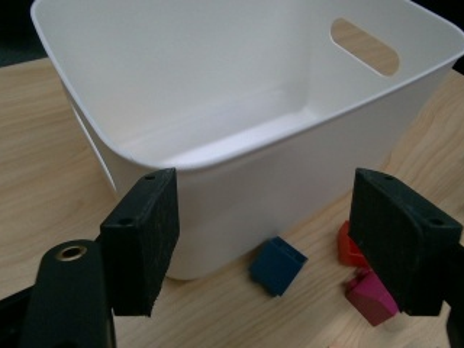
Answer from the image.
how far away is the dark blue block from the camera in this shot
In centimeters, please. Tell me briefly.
Roughly 23.2 centimetres from the viewpoint.
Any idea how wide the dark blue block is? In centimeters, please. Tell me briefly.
Best guess: 3.1 centimetres.
